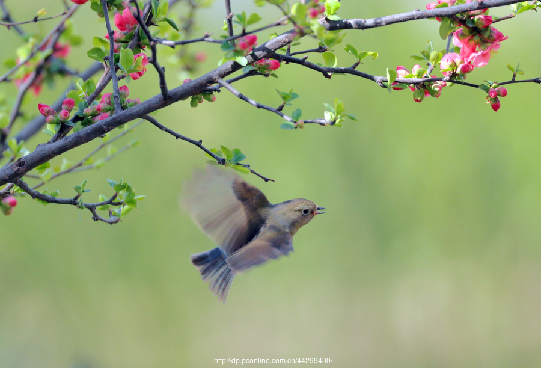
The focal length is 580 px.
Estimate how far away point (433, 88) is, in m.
0.490
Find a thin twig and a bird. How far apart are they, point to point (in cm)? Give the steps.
Thin twig: at (202, 147), depth ≈ 48.3 cm
Bird: at (239, 225), depth ≈ 62.9 cm
Difference in the image plane ≈ 7.8 cm
Depth difference = 62.9 − 48.3 = 14.6 cm
Total distance = √(difference in the image plane² + depth difference²) = √(7.8² + 14.6²) = 16.6 cm
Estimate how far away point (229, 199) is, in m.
0.612
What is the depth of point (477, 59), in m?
0.489
